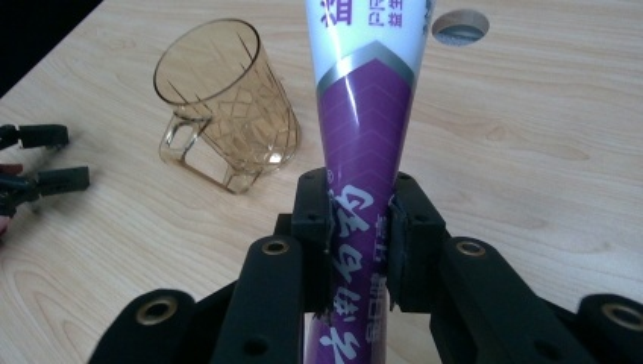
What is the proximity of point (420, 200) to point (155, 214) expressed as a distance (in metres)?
0.274

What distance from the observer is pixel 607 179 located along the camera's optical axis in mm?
211

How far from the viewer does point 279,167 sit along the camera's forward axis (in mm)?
283

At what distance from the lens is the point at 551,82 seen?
0.255m

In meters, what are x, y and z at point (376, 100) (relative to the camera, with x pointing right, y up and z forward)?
(0.013, 0.019, 0.076)

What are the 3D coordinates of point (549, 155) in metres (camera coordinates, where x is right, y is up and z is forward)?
(0.159, 0.018, 0.228)

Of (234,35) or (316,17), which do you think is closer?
(316,17)

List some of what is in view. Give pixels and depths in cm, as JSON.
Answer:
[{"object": "purple-and-white tube", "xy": [363, 114], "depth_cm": 7.7}]

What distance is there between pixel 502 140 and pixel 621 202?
7.8 cm

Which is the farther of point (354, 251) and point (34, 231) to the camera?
point (34, 231)

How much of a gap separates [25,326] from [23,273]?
53 mm

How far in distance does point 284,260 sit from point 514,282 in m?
0.044

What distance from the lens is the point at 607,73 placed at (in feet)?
0.809

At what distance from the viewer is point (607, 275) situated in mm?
187

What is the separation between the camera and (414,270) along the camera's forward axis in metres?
0.078

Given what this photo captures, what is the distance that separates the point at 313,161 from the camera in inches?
10.94

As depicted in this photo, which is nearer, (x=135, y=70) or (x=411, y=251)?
(x=411, y=251)

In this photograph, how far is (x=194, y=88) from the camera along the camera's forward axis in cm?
25.7
